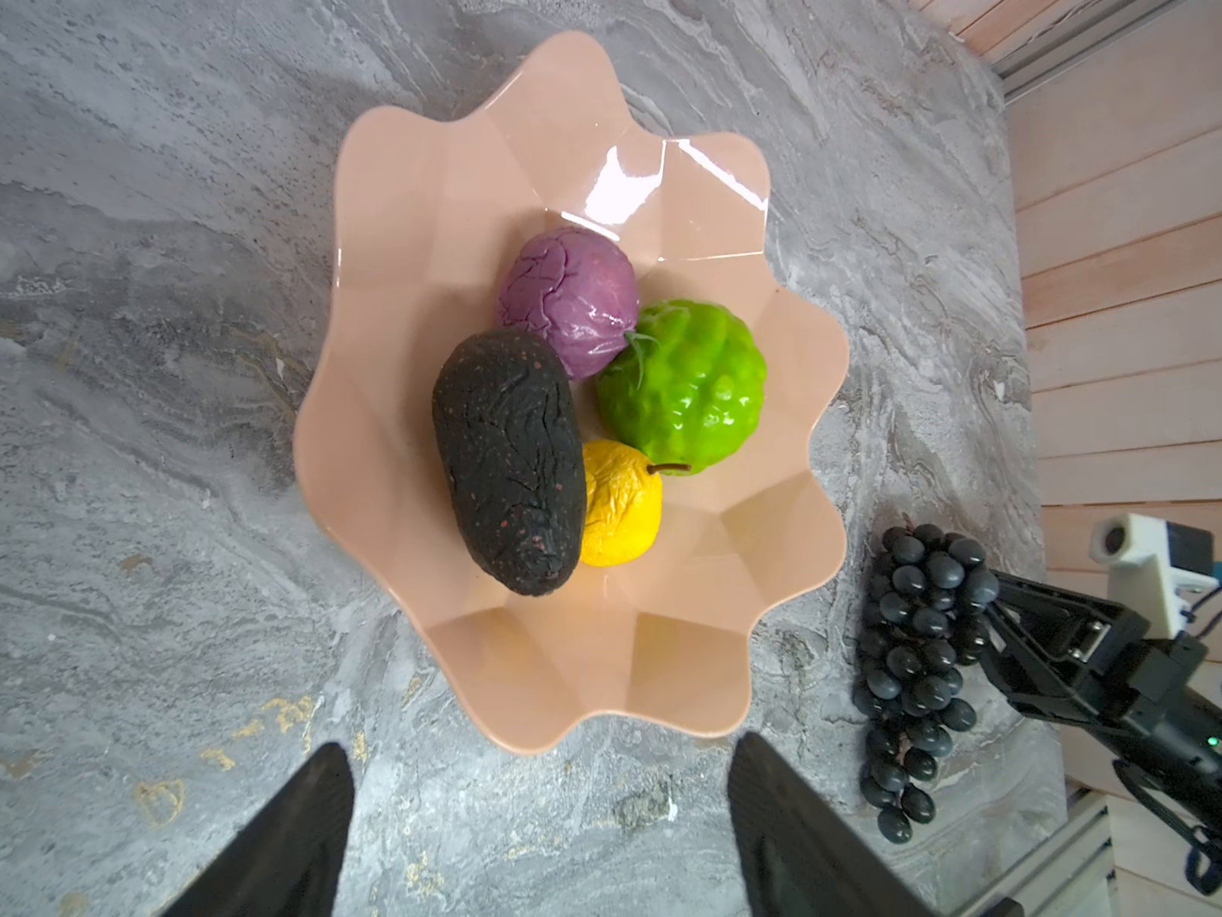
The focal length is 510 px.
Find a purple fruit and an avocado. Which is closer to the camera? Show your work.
Purple fruit: pixel (567, 297), depth ≈ 19.7 cm
Avocado: pixel (511, 453), depth ≈ 17.0 cm
Compare the depths: 17.0 < 19.7
Closer to the camera: avocado
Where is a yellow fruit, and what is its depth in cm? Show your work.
Position in the image: (623, 479)
Endpoints: (634, 558), (636, 449)
Apparent span = √((636 - 634)² + (558 - 449)²) = 109 px
Physical span ≈ 4.4 cm
Distance = focal length × physical span / apparent span = 510 × 4.4 / 109 = 20.6 cm
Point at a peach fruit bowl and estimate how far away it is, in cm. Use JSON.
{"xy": [633, 641], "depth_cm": 22.5}
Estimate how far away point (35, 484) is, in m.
0.165
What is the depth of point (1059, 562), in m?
0.561
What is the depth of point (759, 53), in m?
0.351
